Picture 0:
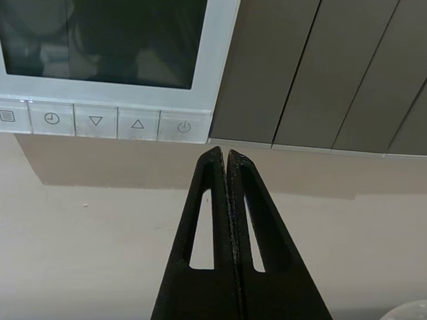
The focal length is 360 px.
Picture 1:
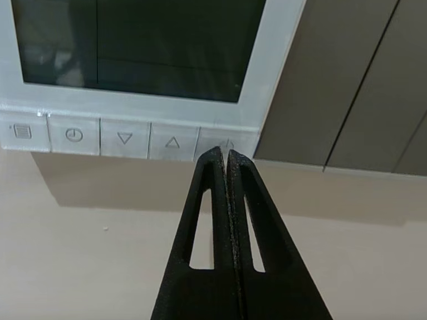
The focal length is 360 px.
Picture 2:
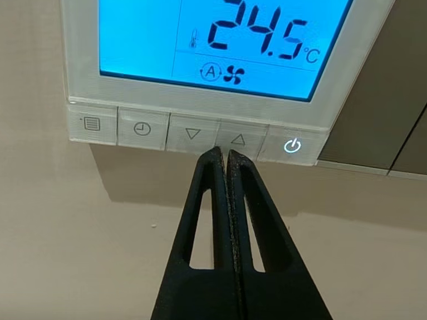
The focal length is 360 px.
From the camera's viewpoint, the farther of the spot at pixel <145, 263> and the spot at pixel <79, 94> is the spot at pixel <145, 263>.
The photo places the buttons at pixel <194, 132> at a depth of 12.0 cm.
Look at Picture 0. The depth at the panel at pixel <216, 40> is 12.7 cm.
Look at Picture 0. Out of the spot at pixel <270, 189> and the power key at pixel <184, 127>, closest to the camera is the power key at pixel <184, 127>.
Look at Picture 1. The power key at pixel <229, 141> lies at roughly 12.5 cm from the camera.
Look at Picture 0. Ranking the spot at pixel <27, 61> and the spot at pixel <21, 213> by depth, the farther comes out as the spot at pixel <21, 213>.
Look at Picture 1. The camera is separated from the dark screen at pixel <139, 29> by 10.0 cm.
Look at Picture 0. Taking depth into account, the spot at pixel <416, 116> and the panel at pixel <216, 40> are 10.0 cm apart.
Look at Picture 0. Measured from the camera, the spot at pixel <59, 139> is 16.0 cm away.
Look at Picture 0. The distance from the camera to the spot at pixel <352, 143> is 17.0 cm.
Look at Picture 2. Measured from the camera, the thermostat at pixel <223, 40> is 10.2 cm away.
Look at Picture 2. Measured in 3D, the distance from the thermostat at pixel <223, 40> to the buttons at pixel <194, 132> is 3.1 cm.
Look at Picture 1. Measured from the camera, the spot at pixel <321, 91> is 12.2 cm away.
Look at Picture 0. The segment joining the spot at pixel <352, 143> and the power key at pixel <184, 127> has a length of 7.9 cm.
